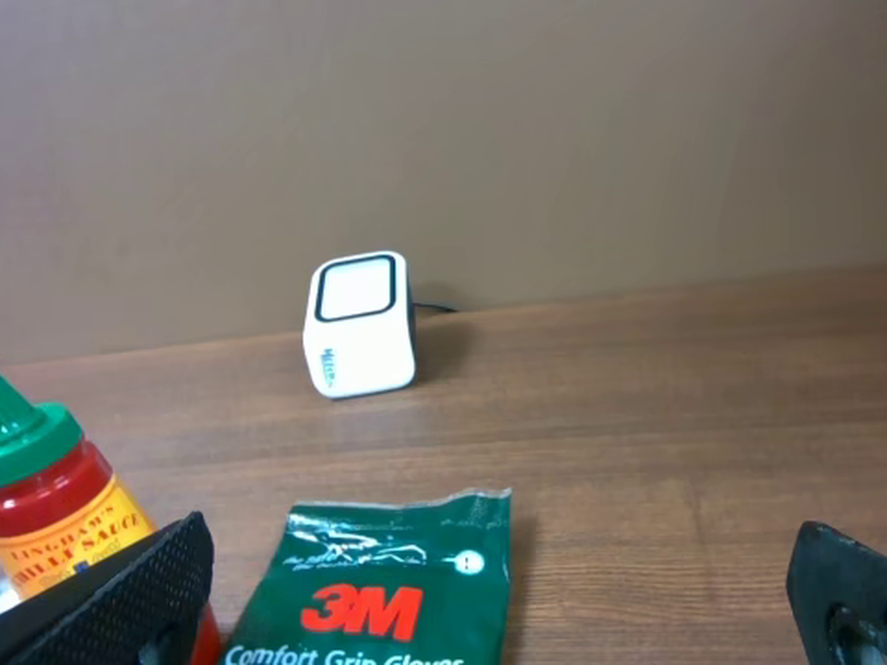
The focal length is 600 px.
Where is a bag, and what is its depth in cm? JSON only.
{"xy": [381, 592], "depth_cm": 30.1}
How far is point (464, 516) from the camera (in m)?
0.338
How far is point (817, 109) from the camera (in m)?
0.523
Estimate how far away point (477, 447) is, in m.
0.423
